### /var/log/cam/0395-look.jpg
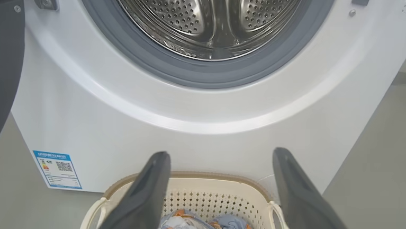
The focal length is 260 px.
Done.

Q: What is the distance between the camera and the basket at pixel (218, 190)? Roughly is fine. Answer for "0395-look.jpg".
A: 50 centimetres
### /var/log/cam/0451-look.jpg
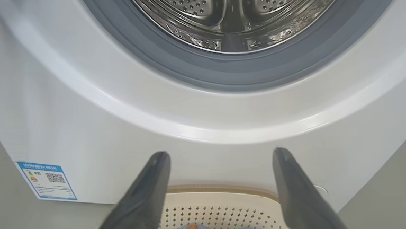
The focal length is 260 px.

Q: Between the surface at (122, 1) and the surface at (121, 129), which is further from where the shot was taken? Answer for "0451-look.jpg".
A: The surface at (121, 129)
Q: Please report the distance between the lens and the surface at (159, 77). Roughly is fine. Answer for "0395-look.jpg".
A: 41 centimetres
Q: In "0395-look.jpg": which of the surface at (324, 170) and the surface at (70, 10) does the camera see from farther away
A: The surface at (324, 170)
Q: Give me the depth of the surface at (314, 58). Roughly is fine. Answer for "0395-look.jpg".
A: 37 centimetres
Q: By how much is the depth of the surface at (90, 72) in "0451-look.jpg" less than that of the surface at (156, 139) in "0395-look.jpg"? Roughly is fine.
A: 14 centimetres
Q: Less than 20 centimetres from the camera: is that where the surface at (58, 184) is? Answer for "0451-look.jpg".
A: Nope
